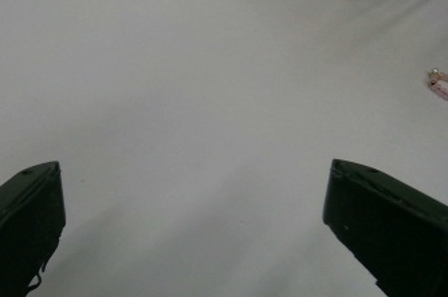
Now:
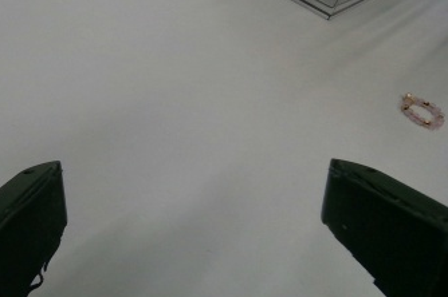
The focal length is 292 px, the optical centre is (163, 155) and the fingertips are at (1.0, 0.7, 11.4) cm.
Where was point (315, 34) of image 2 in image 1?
[334, 13]
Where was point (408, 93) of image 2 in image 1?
[434, 69]
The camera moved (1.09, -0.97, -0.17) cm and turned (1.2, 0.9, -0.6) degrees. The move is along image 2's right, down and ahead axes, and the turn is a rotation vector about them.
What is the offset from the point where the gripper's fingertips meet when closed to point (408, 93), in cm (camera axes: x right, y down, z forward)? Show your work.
Same point in image 1: (434, 69)
Lens distortion: small
With the camera's turn undone = (434, 69) rotated by (-1.2, -0.9, 0.6) degrees = (425, 80)
Parallax in x = 425 - 408 = 17 px
Pixels from centre = 425 - 163 = 262 px
Depth = (focal length · move right - pixels from centre · move ahead) / parallax = (292 · 1.09 - 262 · (-0.17)) / 17 = (318.28 - (-44.54)) / 17 = 362.82 / 17 = 21.3 cm
Right of the camera = (x - centre x) · depth / focal length = (408 - 163) · 21.3 / 292 = 17.9 cm
Down from the camera = (y - centre y) · depth / focal length = (93 - 155) · 21.3 / 292 = -4.5 cm
Offset = (right, down, depth) - fingertips = (17.9, -4.5, 21.3) - (1.0, 0.7, 11.4) = (16.9, -5.2, 9.9) cm
Would the fingertips close on that exact spot? no
